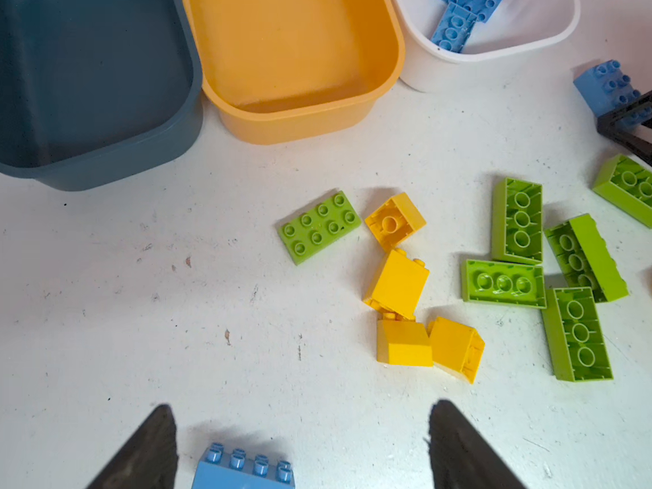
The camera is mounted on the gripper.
With only leftward moves allowed in the camera's view, which of the yellow brick at (403, 276) or the blue brick at (251, 487) should be moved to close the gap between them?
A: the yellow brick B: the blue brick
A
Nudging the yellow brick at (403, 276) sideways with fingers on its left side in the camera's view: toward the gripper or away from the gripper?
A: away from the gripper B: toward the gripper
A
